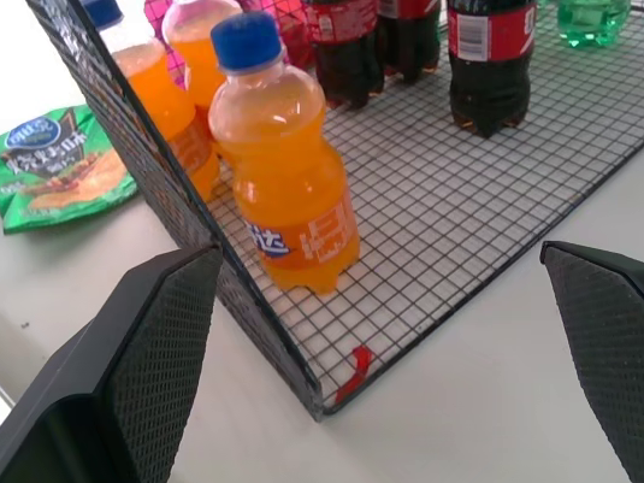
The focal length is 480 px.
Can the hand, opened 40 mm, get around the orange bottle @ (267, 112)? Return a boolean. -> False
Estimate the camera's range to the orange bottle @ (267, 112). No need to be exact. -> Somewhere near 231 mm.
Check the length of the orange bottle @ (267, 112). No need to be exact. -> Best guess, 161 mm.
